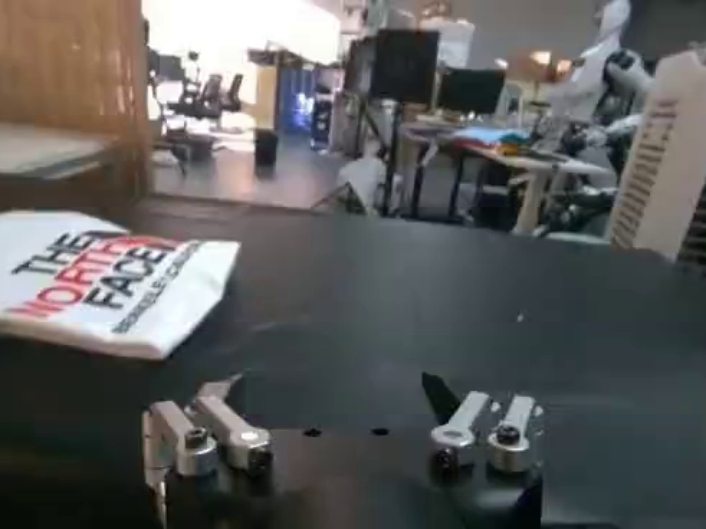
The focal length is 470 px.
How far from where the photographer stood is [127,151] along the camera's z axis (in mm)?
1310

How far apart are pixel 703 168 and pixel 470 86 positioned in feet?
10.656

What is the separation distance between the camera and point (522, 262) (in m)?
0.664

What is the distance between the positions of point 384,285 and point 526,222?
1.523 meters

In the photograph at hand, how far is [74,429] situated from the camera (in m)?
0.271

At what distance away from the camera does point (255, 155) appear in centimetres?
567.9

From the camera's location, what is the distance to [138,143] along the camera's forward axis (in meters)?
1.259

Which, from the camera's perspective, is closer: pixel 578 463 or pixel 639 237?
pixel 578 463

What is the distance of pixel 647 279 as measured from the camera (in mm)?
651

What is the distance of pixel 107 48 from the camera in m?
1.369

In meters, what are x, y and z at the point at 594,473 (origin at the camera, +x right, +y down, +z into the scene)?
(0.149, 0.129, 0.299)

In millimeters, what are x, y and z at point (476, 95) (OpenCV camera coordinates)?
(1061, -1461, 4168)

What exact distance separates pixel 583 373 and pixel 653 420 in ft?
0.206

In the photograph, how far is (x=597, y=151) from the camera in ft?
8.858

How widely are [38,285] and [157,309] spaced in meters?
0.110

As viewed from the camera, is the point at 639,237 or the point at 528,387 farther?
the point at 639,237

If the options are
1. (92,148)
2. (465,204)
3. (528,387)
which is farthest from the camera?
(465,204)

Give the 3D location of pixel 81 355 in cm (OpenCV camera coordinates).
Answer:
(-20.7, 6.9, 33.8)

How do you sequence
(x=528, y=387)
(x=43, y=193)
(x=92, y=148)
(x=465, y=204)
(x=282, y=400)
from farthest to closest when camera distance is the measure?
(x=465, y=204), (x=92, y=148), (x=43, y=193), (x=528, y=387), (x=282, y=400)

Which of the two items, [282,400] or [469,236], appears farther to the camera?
[469,236]

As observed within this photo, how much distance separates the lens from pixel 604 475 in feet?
0.981

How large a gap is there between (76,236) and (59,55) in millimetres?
1272

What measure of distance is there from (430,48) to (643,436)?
2252mm
